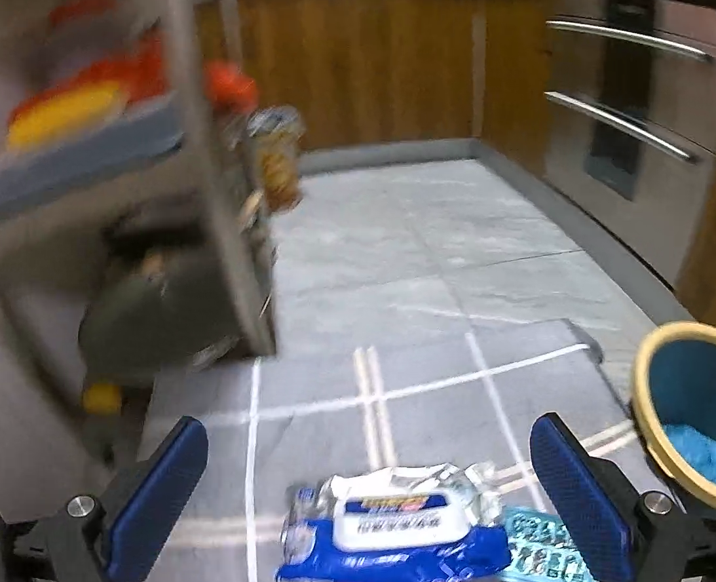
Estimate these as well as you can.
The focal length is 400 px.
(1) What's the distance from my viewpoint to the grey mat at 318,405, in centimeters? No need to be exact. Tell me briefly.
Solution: The grey mat at 318,405 sits about 39 centimeters away.
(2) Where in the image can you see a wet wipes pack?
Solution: 390,536
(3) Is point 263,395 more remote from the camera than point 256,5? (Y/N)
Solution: N
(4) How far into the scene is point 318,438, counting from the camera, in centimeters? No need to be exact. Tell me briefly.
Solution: Point 318,438 sits about 36 centimeters away.
